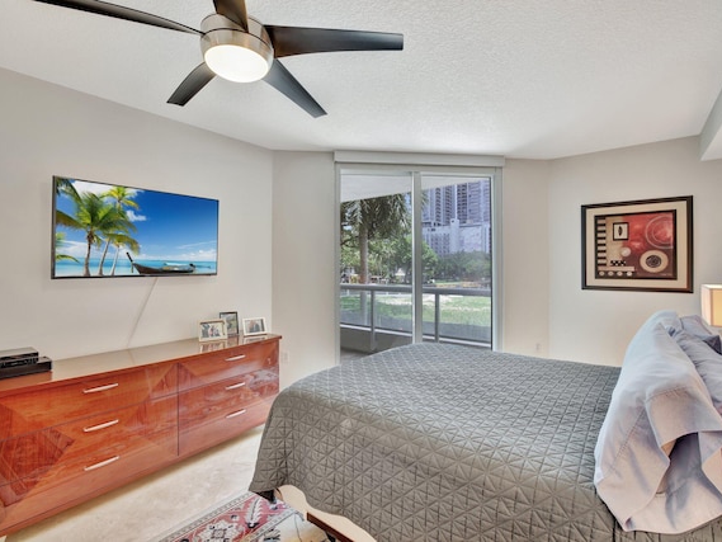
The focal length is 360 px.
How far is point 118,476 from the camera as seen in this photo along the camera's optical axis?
2126 mm

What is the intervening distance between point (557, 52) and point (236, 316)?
9.68 feet

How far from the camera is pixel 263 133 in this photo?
10.4 ft

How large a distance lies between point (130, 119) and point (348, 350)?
2.76 meters

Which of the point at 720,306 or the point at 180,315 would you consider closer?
the point at 720,306

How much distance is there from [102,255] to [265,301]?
1.43m

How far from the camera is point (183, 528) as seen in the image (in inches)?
73.7

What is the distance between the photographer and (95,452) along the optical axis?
6.71ft

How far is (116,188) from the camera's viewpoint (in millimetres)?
2491

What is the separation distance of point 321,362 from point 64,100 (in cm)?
283

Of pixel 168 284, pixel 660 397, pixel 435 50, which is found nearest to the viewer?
pixel 660 397

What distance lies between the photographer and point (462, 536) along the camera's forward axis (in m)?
1.10

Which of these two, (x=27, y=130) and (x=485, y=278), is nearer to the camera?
(x=27, y=130)

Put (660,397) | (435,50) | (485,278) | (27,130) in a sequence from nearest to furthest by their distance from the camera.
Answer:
(660,397), (435,50), (27,130), (485,278)

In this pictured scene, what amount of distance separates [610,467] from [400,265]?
2.96 m

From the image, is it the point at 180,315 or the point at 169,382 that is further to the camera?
the point at 180,315

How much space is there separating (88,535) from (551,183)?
4584 millimetres

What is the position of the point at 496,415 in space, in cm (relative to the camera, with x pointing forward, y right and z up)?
(142, 55, -58)

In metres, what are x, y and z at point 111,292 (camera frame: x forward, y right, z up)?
(2.56, -1.75, -0.15)

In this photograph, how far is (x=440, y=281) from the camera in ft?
12.7

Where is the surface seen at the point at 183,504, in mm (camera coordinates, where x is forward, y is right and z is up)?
(2068, -1009, -1330)

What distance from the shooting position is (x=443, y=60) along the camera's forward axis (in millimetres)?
1974

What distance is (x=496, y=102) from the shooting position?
2.46m
